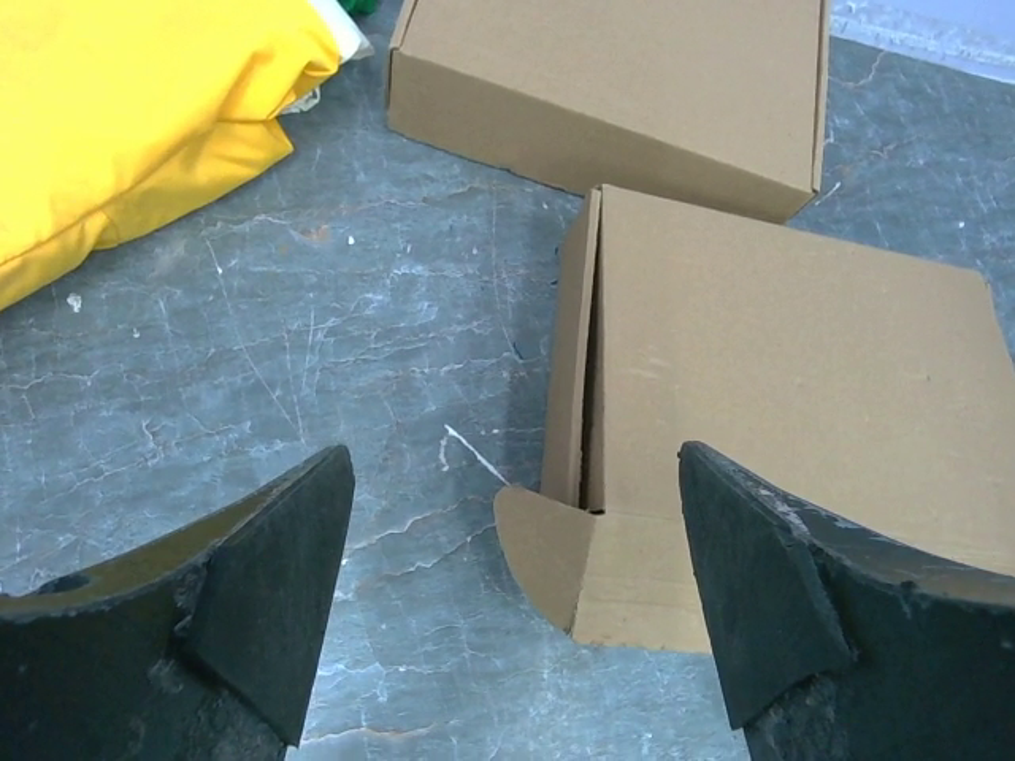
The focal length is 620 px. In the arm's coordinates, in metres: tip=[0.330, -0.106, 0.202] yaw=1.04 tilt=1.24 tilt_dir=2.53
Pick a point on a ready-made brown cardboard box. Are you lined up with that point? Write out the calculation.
Ready-made brown cardboard box: at (689, 102)
Where the gripper would land if lowered straight down: (424, 538)
Offset right in the picture ≈ 0.135 m
Offset up in the picture ≈ 0.245 m
Picture right, in the arm's axes = (cos(yaw), sin(yaw)) = (cos(1.04), sin(1.04)) = (0.506, 0.862)
Picture up, in the arm's axes = (-sin(yaw), cos(yaw)) = (-0.862, 0.506)
Move = offset right · picture right + offset up · picture up = 0.135 · (0.506, 0.862) + 0.245 · (-0.862, 0.506) = (-0.143, 0.240) m
Goal = tip + move = (0.330, -0.106) + (-0.143, 0.240) = (0.187, 0.134) m
Distance to move = √((-0.143)² + 0.240²) = 0.279 m
Lined up (within 0.02 m)? 0.279 ≥ 0.02, so no
